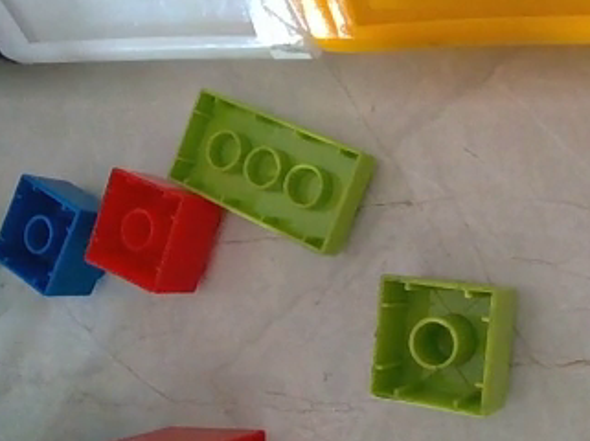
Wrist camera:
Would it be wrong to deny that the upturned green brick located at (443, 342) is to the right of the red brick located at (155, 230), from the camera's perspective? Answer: yes
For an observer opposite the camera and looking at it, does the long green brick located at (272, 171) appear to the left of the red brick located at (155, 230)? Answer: yes
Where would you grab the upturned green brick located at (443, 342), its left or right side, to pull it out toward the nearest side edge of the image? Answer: right
